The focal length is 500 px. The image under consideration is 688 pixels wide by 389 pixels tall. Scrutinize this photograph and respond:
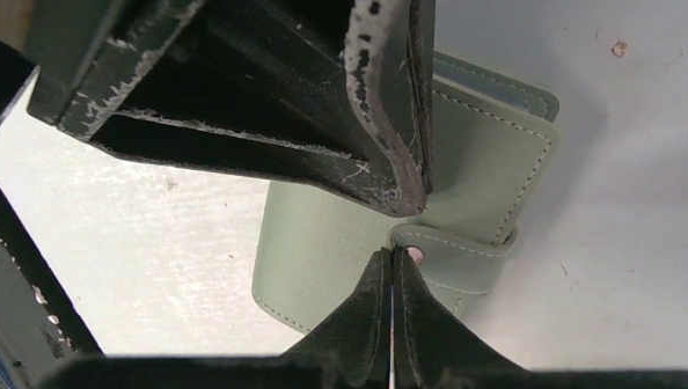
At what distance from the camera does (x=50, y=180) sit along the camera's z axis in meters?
0.220

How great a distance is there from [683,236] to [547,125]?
0.066 meters

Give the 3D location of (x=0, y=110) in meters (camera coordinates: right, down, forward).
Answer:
(-0.053, -0.013, 0.084)

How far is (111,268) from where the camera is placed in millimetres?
234

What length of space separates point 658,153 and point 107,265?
224 millimetres

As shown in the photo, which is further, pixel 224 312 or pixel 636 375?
pixel 224 312

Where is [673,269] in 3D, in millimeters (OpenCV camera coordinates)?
(107, 24, 151)

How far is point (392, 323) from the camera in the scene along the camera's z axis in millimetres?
93

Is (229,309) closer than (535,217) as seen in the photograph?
No

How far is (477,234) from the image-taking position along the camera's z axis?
142mm

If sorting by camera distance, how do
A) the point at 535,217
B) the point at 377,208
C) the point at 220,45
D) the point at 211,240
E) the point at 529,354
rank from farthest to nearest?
the point at 211,240, the point at 529,354, the point at 535,217, the point at 377,208, the point at 220,45

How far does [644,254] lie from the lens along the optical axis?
0.498ft

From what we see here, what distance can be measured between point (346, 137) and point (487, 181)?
0.052 meters

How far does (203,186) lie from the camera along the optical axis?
196 millimetres

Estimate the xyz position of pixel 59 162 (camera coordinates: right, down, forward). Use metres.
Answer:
(-0.113, -0.013, 0.213)

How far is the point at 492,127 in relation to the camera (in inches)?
5.01

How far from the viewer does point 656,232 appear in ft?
0.483

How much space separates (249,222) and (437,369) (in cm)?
13.9

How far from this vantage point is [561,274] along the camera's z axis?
6.48 inches

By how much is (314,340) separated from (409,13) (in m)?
0.055

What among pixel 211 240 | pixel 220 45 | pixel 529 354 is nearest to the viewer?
pixel 220 45

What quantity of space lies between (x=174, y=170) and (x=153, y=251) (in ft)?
0.145

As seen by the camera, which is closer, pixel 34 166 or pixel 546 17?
pixel 546 17
